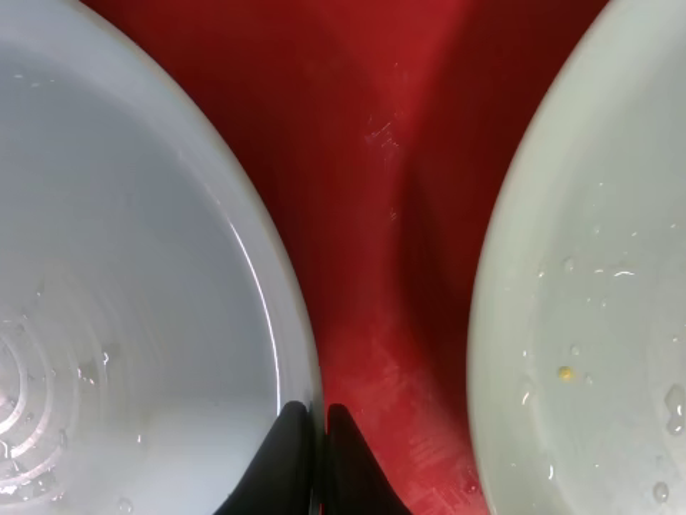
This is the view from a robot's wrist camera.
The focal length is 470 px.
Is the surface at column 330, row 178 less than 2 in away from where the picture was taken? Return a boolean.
false
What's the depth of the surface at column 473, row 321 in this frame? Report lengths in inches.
about 3.9 in
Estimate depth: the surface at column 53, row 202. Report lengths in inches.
about 3.8 in
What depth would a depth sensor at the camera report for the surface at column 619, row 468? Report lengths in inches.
about 3.9 in
